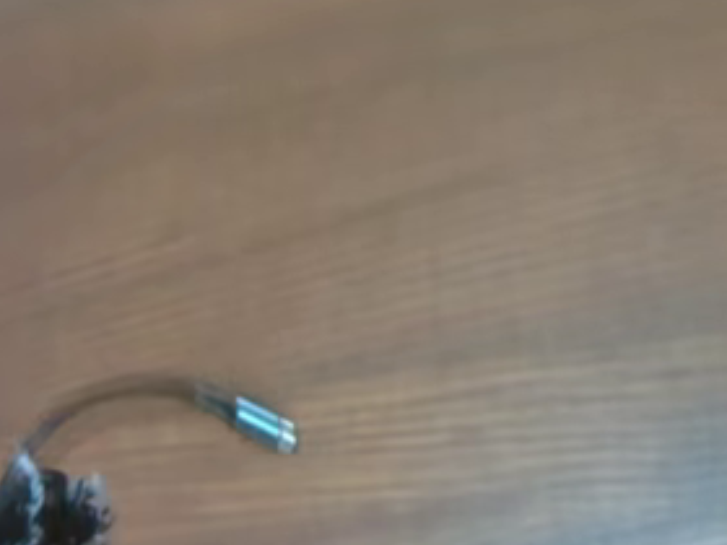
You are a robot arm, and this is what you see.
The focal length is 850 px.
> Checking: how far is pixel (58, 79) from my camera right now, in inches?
24.5 in
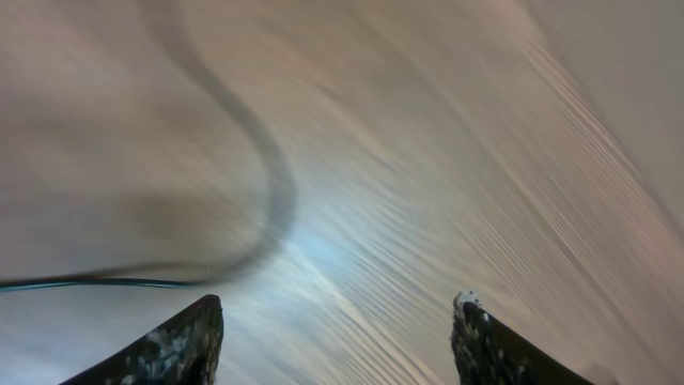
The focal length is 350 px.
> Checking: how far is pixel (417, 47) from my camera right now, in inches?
13.6 in
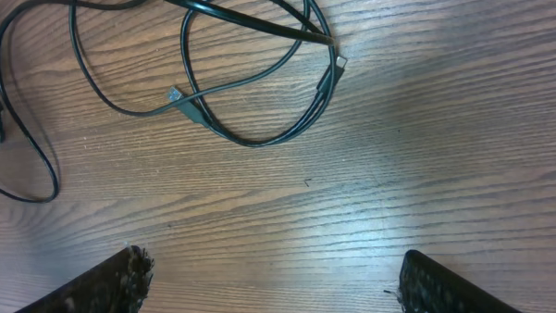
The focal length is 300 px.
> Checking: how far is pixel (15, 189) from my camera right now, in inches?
16.4 in
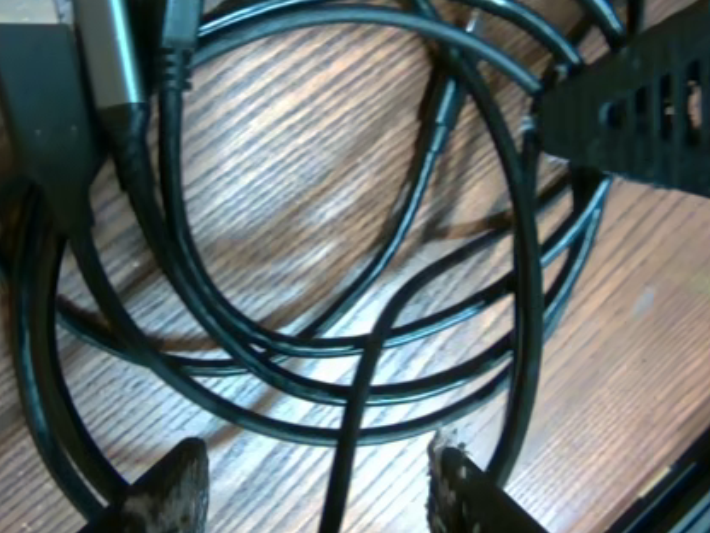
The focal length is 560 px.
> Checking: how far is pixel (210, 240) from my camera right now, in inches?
5.4 in
